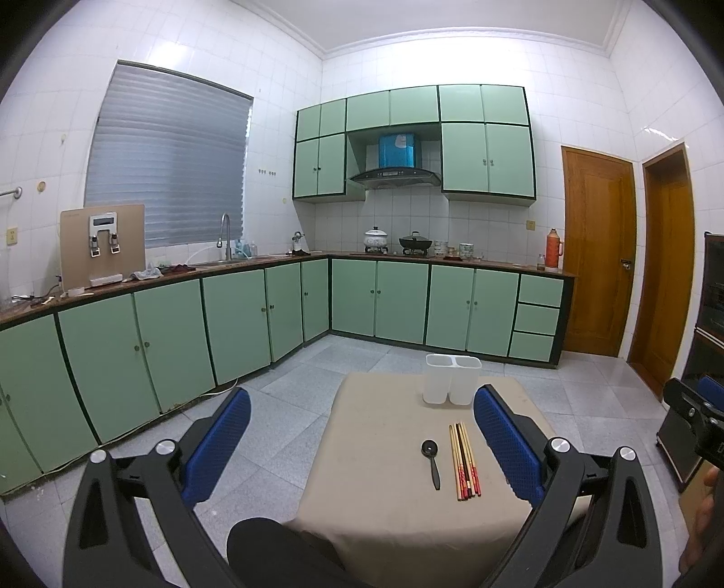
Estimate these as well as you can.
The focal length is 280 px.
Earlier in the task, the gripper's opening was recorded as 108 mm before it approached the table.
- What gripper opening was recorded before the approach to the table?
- The recorded gripper opening was 108 mm.
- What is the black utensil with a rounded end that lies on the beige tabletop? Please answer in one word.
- Spoon
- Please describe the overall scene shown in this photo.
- The photo shows a kitchen with white tiled walls, green cabinets, a range hood above a stove, and two brown wooden doors on the right. In the foreground, a beige-covered table holds a black spoon, several chopsticks and a white two-compartment container. The two blue-padded jaws of a gripper are visible near the bottom of the view.
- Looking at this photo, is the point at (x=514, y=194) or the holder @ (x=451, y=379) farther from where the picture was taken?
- The point at (x=514, y=194)
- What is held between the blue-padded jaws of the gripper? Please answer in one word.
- Nothing
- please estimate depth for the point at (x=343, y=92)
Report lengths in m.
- 2.60 metres
